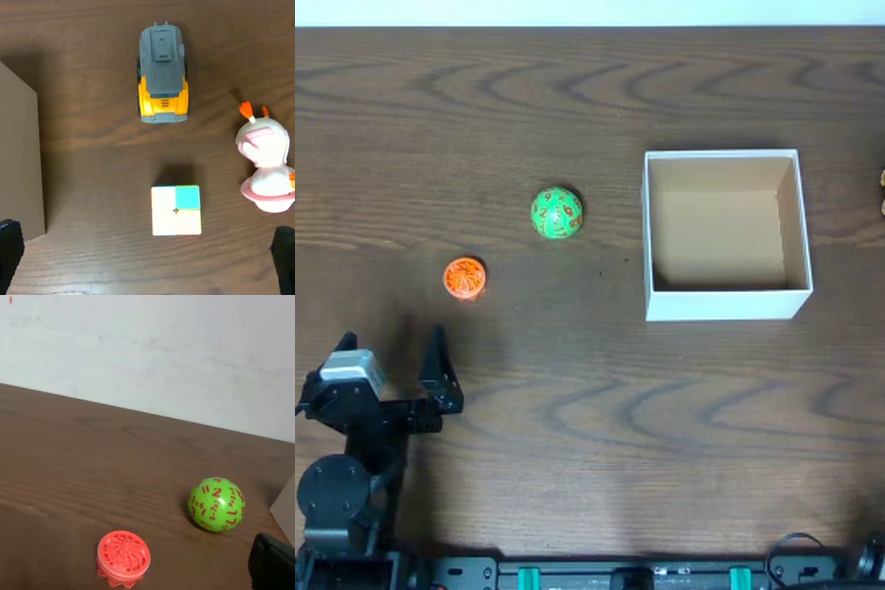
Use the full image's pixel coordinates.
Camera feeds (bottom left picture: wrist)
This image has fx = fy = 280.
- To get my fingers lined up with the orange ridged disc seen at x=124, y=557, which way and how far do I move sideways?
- 11 mm right.
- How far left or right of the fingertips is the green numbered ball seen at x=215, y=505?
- 116 mm right.
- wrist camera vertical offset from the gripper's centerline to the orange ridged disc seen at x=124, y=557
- 134 mm down.
